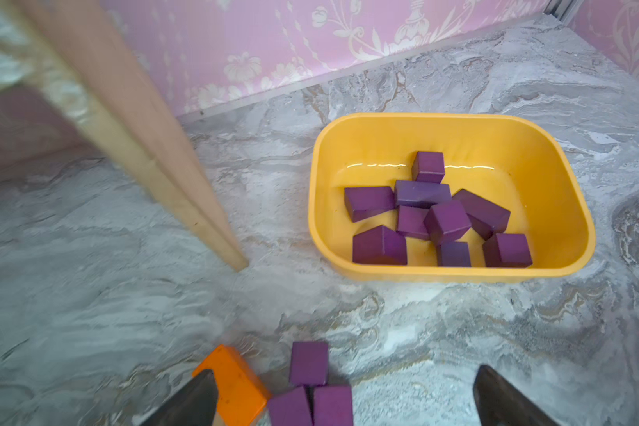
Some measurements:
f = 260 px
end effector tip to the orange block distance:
152 mm
